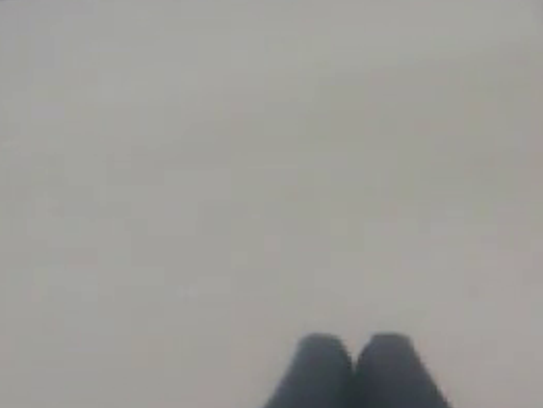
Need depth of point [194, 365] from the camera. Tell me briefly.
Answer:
Point [194, 365] sits about 39.1 cm away.
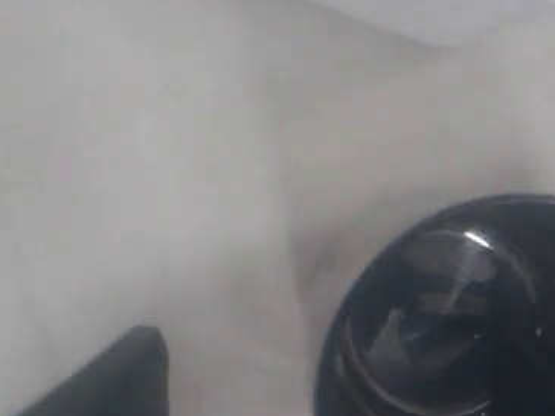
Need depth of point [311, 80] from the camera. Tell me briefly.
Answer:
Point [311, 80] sits about 21.9 cm away.
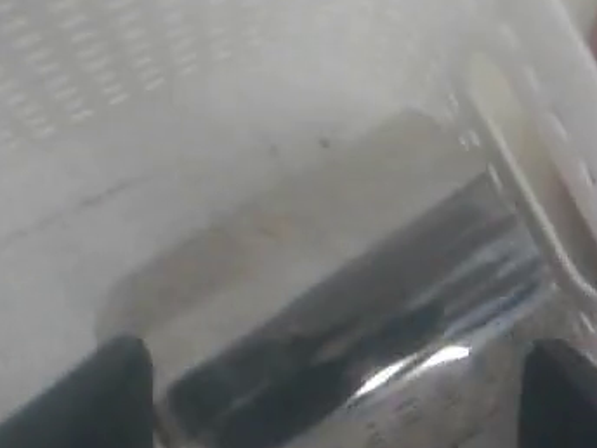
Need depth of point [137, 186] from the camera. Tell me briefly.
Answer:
Point [137, 186] sits about 24.6 cm away.
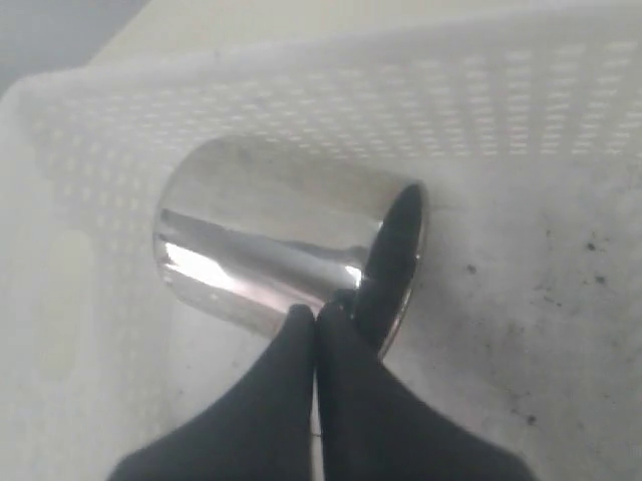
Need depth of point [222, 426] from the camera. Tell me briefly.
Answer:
Point [222, 426] sits about 6.5 cm away.
